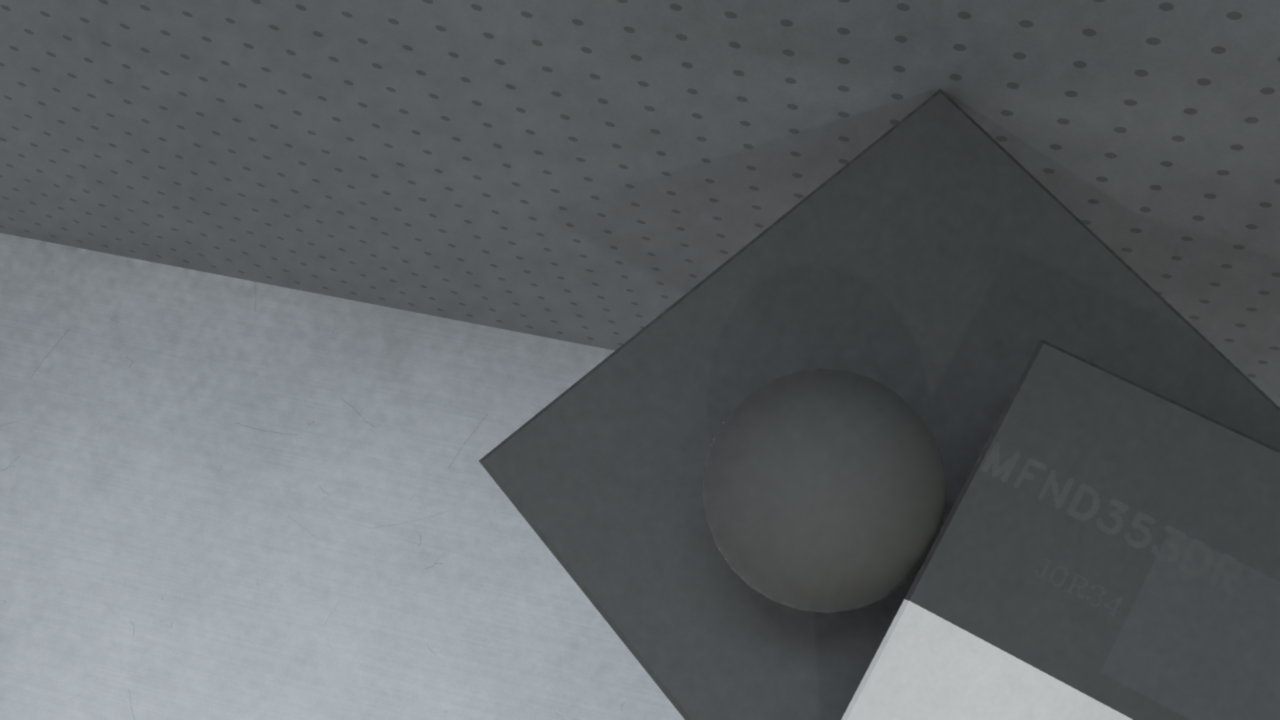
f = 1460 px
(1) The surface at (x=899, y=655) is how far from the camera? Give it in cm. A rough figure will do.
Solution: 22
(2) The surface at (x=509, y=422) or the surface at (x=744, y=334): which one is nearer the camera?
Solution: surface at (x=744, y=334)
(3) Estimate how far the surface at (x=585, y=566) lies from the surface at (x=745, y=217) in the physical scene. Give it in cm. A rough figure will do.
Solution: 13
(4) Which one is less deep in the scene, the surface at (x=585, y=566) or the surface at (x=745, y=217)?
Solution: surface at (x=585, y=566)
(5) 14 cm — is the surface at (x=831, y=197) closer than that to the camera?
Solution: No.
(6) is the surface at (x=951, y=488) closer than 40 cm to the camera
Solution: Yes.
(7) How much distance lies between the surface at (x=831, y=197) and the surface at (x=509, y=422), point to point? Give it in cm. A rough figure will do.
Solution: 24
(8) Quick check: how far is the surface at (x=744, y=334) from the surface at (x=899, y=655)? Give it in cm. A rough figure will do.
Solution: 7
